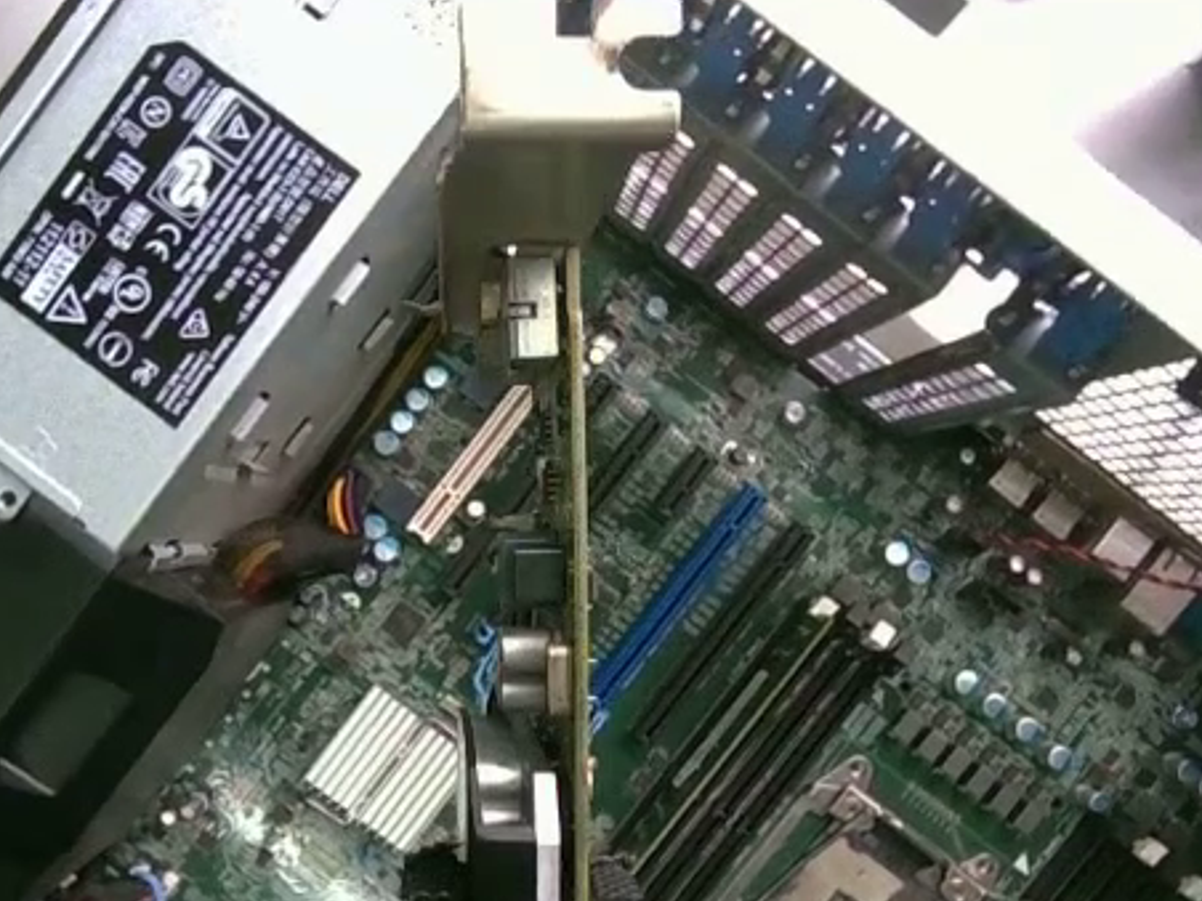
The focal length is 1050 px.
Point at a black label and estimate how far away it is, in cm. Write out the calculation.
Pixel: (174, 224)
Edges: (80, 356), (262, 101)
Size in the image = √((262 - 80)² + (356 - 101)²) = 313 px
Real size ≈ 6.4 cm
Distance = focal length · real size / size in the image = 1050 · 6.4 / 313 = 21.5 cm
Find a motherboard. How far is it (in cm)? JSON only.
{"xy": [913, 748], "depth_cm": 35.6}
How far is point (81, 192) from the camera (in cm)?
21.3
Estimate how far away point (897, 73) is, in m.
0.20
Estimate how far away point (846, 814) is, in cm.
35.6
